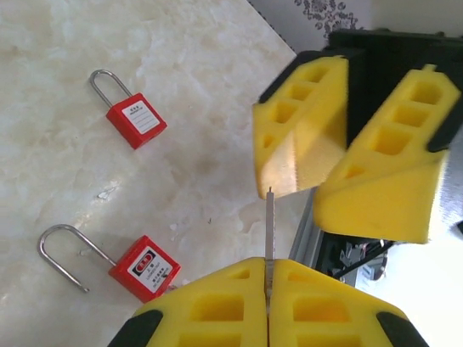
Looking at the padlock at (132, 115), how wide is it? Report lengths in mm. roughly 38 millimetres
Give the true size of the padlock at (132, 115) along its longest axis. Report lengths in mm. roughly 92 millimetres
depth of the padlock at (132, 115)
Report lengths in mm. roughly 330 millimetres
